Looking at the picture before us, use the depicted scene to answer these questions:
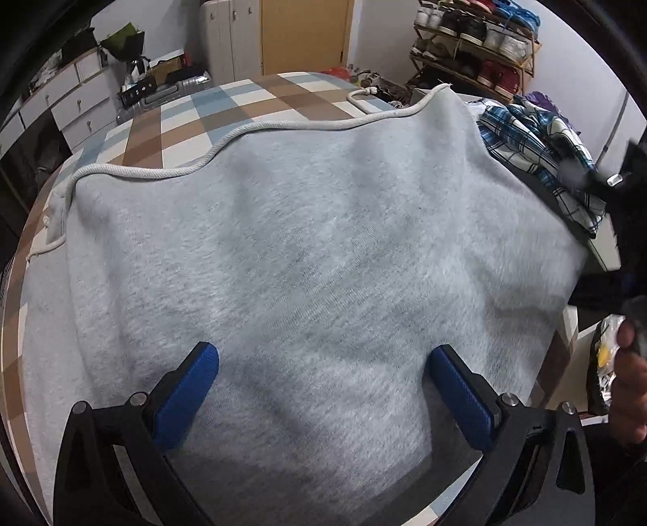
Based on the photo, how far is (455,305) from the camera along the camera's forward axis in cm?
12.3

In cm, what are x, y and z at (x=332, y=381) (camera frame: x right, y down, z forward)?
(0.3, 4.6, 10.0)

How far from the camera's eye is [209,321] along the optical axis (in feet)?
0.39

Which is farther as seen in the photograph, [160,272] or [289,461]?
[160,272]

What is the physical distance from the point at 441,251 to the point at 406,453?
0.11 m

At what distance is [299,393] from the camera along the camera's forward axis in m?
0.10

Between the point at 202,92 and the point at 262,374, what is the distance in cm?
60.1

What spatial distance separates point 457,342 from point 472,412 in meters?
0.05

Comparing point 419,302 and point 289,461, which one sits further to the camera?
point 419,302

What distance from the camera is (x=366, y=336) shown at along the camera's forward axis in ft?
0.37

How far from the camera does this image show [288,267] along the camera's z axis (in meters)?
0.13

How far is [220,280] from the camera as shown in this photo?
130mm

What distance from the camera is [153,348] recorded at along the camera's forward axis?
10.6 centimetres

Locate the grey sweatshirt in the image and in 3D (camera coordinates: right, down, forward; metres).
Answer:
[307, 251], at (-0.009, -0.012, 0.133)

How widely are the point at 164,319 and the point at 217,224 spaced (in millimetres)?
68

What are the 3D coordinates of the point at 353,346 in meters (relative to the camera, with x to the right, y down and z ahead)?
(0.013, 0.033, 0.110)

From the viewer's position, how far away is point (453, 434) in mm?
88
